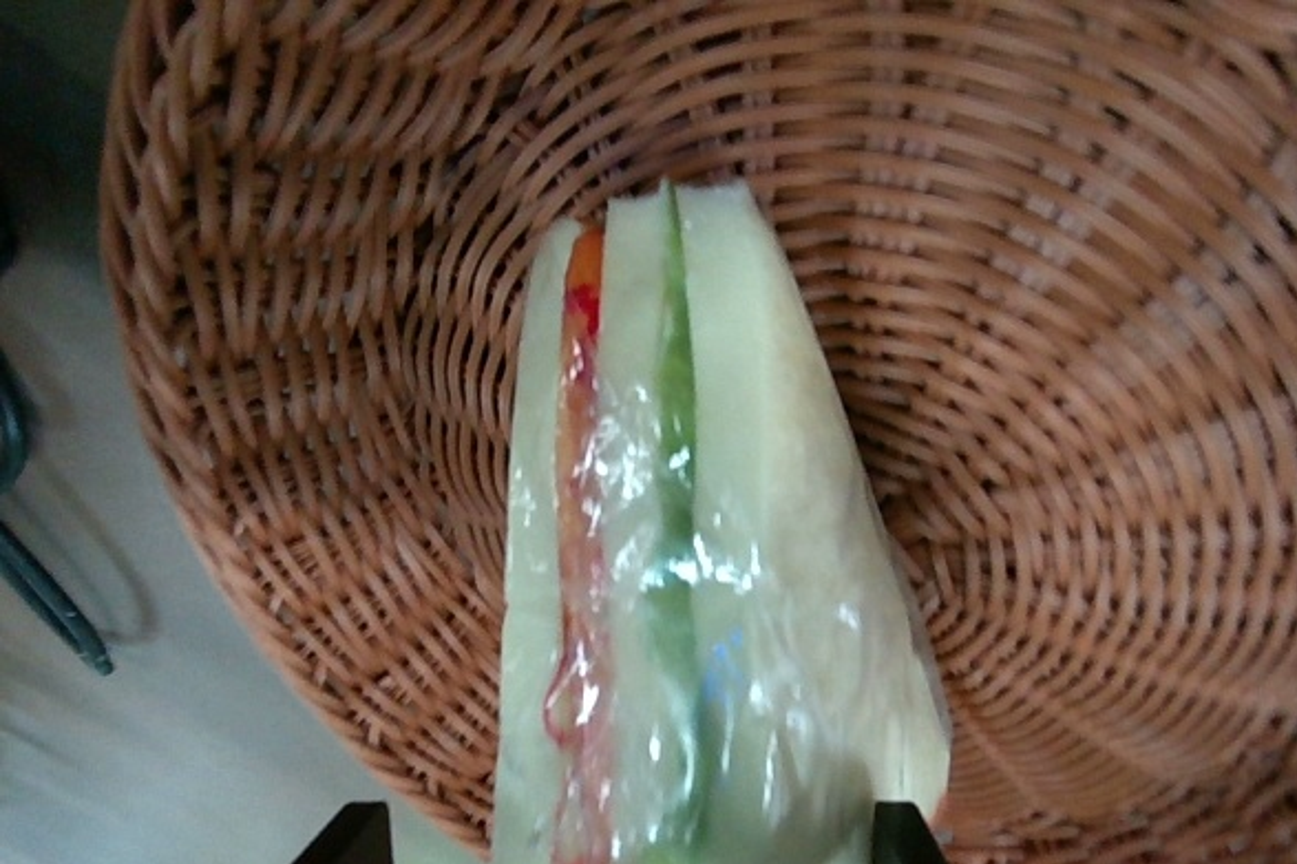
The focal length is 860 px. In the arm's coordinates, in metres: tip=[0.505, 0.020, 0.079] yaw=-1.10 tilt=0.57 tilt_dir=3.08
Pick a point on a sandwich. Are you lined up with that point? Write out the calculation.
Sandwich: pixel (708, 664)
Going straight down, the gripper lands at: (649, 816)
Offset right in the image: about 0.011 m
Offset up in the image: about 0.044 m
Image right, in the arm's axes = (cos(yaw), sin(yaw)) = (cos(-1.10), sin(-1.10)) = (0.454, -0.891)
Image up, in the arm's axes = (-sin(yaw), cos(yaw)) = (0.891, 0.454)
Move = offset right * image right + offset up * image up = 0.011 * (0.454, -0.891) + 0.044 * (0.891, 0.454) = (0.044, 0.010) m
Goal = tip + move = (0.505, 0.020) + (0.044, 0.010) = (0.549, 0.030) m
Distance to move = sqrt(0.044^2 + 0.010^2) = 0.045 m
Lined up (within 0.02 m)? 0.045 >= 0.02, so no
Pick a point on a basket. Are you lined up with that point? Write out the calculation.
Basket: pixel (1105, 396)
Going straight down, the gripper lands at: (649, 816)
Offset right in the image: about 0.067 m
Offset up in the image: about 0.067 m
Image right, in the arm's axes = (cos(yaw), sin(yaw)) = (cos(-1.10), sin(-1.10)) = (0.454, -0.891)
Image up, in the arm's axes = (-sin(yaw), cos(yaw)) = (0.891, 0.454)
Move = offset right * image right + offset up * image up = 0.067 * (0.454, -0.891) + 0.067 * (0.891, 0.454) = (0.090, -0.029) m
Goal = tip + move = (0.505, 0.020) + (0.090, -0.029) = (0.595, -0.009) m
Distance to move = sqrt(0.090^2 + (-0.029)^2) = 0.095 m
Lined up (within 0.02 m)? 0.095 >= 0.02, so no
